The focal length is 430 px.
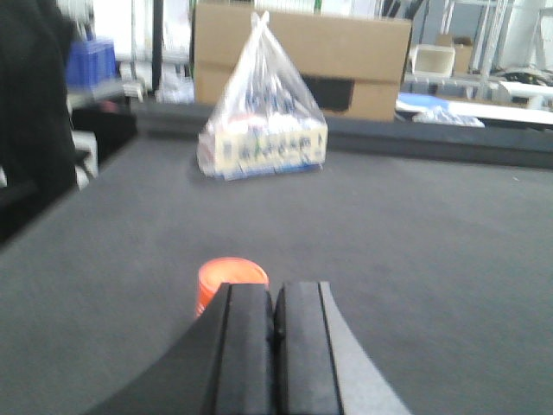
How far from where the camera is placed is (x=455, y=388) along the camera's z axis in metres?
0.307

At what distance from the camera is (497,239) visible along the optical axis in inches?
22.52

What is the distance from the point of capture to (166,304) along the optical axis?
374 millimetres

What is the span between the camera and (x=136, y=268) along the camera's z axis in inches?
16.70

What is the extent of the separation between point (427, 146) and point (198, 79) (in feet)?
1.716

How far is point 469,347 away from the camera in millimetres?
353

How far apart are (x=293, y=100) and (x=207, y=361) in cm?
70.9

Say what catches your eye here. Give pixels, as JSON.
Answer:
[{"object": "orange cylindrical capacitor", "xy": [232, 280]}]

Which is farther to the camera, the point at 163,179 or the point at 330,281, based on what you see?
the point at 163,179

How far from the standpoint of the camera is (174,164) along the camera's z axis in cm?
74.4

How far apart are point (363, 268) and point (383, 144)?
531 mm

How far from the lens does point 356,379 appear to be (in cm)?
7.8

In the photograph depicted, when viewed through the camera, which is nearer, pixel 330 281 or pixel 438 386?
pixel 438 386

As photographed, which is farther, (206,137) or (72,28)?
(72,28)

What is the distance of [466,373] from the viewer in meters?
0.323

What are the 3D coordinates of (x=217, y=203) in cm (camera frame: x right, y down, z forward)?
(-6.9, 2.1, 59.7)

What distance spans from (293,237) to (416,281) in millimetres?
148

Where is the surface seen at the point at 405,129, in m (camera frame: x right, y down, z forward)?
(0.302, -0.129, 0.927)
